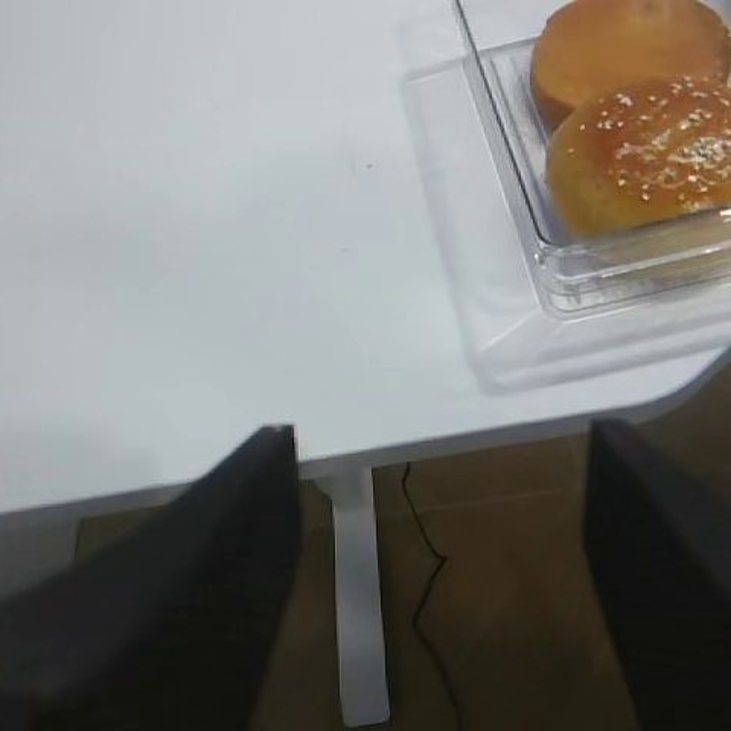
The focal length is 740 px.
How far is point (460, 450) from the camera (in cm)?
29.4
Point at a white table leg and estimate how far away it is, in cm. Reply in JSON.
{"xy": [360, 594], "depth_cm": 105.4}
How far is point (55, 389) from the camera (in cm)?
32.4
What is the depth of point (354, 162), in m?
0.373
